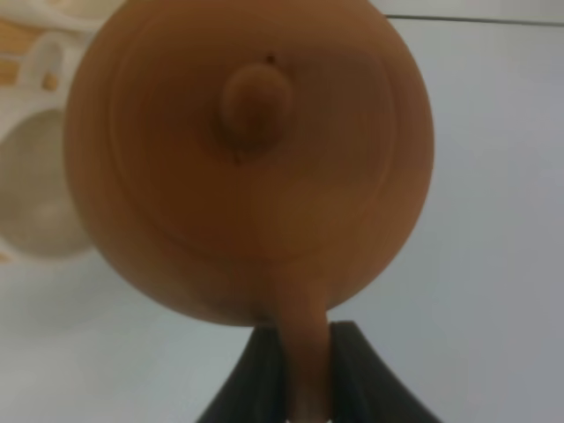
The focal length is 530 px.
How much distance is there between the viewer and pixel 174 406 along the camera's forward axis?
0.310 m

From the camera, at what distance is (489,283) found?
32.2 centimetres

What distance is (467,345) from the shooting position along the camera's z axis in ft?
1.073

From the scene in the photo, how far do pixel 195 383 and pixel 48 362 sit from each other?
111 mm

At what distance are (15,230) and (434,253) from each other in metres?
0.230

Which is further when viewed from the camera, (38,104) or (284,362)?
(38,104)

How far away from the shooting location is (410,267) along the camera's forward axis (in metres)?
0.326

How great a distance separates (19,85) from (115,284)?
0.342 ft

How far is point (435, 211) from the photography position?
31.4 centimetres

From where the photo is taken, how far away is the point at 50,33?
0.574 feet

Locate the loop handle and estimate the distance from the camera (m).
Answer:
[305, 379], 0.102 m

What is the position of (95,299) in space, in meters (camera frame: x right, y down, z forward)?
(-0.083, 0.038, 0.241)

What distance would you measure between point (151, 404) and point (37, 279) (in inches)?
4.45

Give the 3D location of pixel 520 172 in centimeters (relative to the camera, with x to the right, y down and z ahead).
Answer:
(13.9, -2.5, 31.1)

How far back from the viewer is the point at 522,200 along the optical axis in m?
0.314

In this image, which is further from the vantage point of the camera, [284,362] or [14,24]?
[14,24]

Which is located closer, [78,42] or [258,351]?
[258,351]

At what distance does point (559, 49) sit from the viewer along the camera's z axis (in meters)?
0.300
